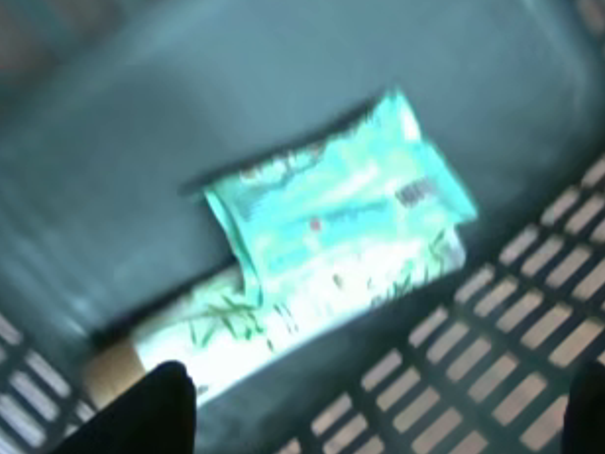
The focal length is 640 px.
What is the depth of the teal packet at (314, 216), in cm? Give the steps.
Actual span ≈ 12.7 cm
Edge pixels: (238, 256), (439, 153)
Span in pixels = √((439 - 238)² + (256 - 153)²) = 226 px
Distance from the camera = focal length × actual span / span in pixels = 640 × 12.7 / 226 = 36.0 cm
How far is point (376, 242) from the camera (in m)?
0.355
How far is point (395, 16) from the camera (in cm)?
37.7
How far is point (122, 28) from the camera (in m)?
0.329
